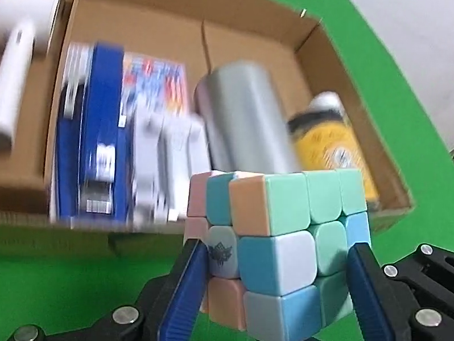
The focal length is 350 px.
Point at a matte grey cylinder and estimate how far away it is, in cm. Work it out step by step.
Location: (245, 115)
Endpoints: (207, 134), (281, 112)
Size in the image = sqrt((281 - 207)**2 + (134 - 112)**2) = 77 px
Real size ~ 7.3 cm
Distance = focal length * real size / size in the image = 350 * 7.3 / 77 = 33.2 cm
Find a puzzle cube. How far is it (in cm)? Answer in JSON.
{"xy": [282, 246], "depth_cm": 10.4}
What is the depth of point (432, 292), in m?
0.156
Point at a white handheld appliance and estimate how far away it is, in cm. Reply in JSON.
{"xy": [13, 58], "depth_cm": 20.9}
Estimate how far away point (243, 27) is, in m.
0.527
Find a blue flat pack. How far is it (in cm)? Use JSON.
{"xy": [99, 126], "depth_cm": 22.5}
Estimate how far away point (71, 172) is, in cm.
22.4
